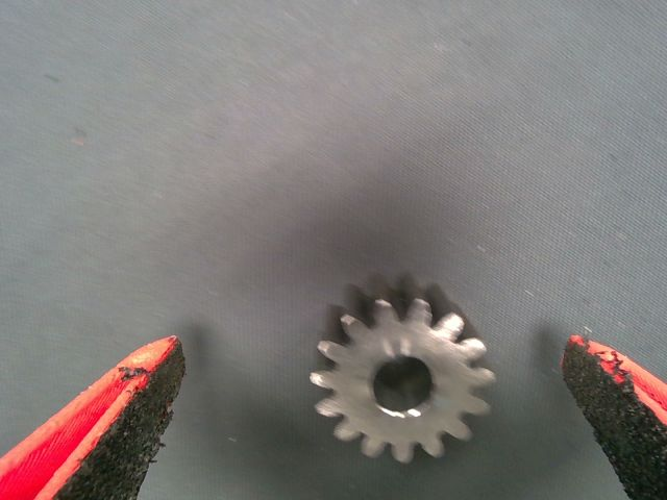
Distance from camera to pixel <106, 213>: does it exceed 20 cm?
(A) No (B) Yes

(A) No

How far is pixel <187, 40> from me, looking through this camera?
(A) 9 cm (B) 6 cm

(A) 9 cm

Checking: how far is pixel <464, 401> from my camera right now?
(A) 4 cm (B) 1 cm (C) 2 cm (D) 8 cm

(D) 8 cm

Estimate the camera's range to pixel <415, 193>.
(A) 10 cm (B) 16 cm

(A) 10 cm

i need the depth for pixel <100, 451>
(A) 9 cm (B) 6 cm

(B) 6 cm

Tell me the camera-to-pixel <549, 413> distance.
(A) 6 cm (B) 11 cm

(B) 11 cm

